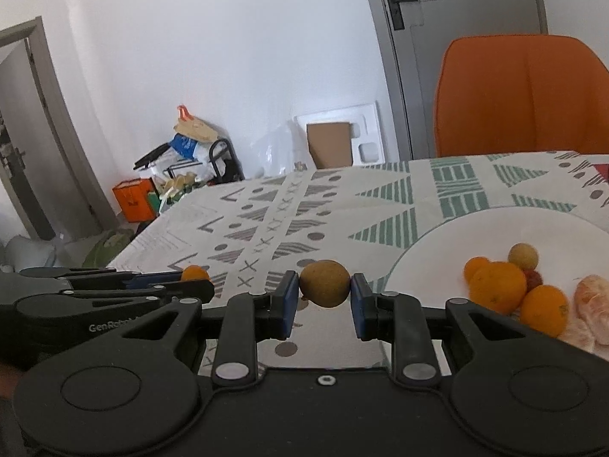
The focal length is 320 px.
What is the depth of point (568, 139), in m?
0.537
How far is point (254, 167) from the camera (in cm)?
195.3
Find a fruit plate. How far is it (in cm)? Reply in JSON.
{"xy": [575, 249], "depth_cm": 20.0}
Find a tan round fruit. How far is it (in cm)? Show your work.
Location: (323, 280)
Endpoints: (324, 260), (324, 307)
Apparent span = 307 - 260 = 47 px
Actual span: about 1.9 cm
Distance from the camera = focal length * actual span / apparent span = 320 * 1.9 / 47 = 12.9 cm
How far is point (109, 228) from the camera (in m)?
2.349
